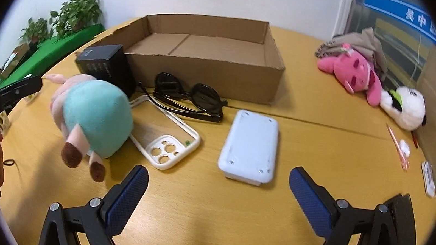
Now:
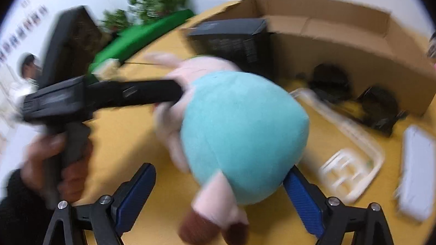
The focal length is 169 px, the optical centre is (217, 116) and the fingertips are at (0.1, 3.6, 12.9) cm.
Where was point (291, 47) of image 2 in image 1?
[141, 63]
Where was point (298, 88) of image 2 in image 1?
[147, 93]
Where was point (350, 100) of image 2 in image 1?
[182, 97]
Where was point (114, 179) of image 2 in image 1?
[38, 173]
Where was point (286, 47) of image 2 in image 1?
[138, 64]
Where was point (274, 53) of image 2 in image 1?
[131, 69]
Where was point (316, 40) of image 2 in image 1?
[155, 55]
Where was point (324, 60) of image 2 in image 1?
[161, 70]
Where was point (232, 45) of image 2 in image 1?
[98, 67]
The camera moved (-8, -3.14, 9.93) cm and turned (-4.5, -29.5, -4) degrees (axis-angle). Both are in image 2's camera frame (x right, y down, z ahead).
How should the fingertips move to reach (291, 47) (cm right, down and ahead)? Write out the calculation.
Same point in image 1: (141, 63)
Lens distortion: too large to triangulate
Depth ≈ 19.7 cm
Right of the camera ≈ 9.9 cm
Down from the camera ≈ -9.1 cm
Offset = (right, down, depth) − fingertips = (9.9, -9.1, 19.7) − (0.1, 3.6, 12.9) = (9.8, -12.7, 6.8) cm
Is that point where the fingertips would close? no
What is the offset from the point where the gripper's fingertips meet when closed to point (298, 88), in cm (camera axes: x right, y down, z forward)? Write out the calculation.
Same point in image 1: (147, 93)
Lens distortion: too large to triangulate
Depth ≈ 22.6 cm
Right of the camera ≈ 11.8 cm
Down from the camera ≈ -4.1 cm
Offset = (right, down, depth) − fingertips = (11.8, -4.1, 22.6) − (0.1, 3.6, 12.9) = (11.7, -7.7, 9.7) cm
Is that point where the fingertips would close? no
